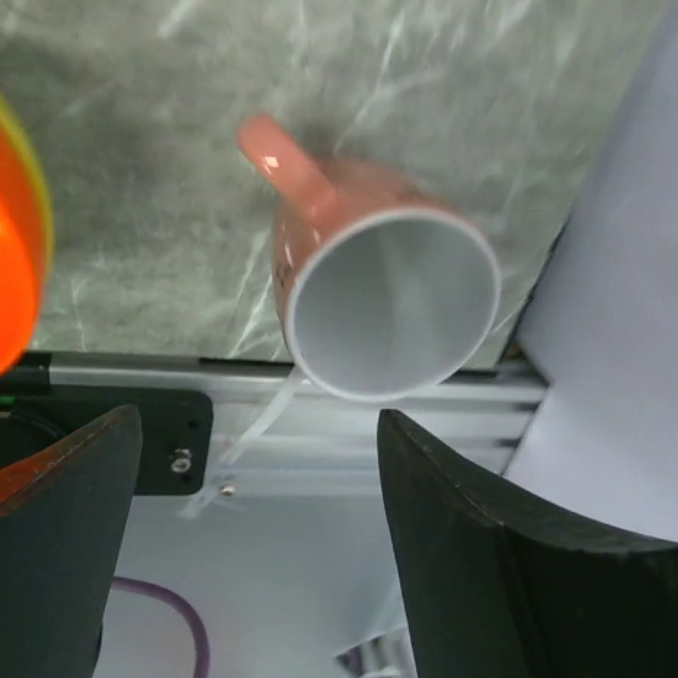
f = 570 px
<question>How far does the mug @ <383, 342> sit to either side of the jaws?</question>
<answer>Right 4.3 centimetres.</answer>
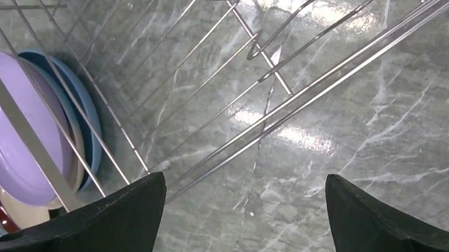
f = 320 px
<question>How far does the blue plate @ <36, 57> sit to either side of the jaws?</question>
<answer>Left 26.8 centimetres.</answer>
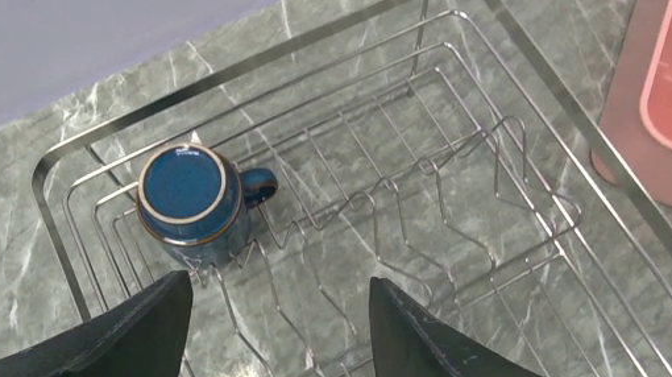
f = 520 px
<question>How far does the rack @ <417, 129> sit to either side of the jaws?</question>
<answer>Right 9.8 centimetres.</answer>
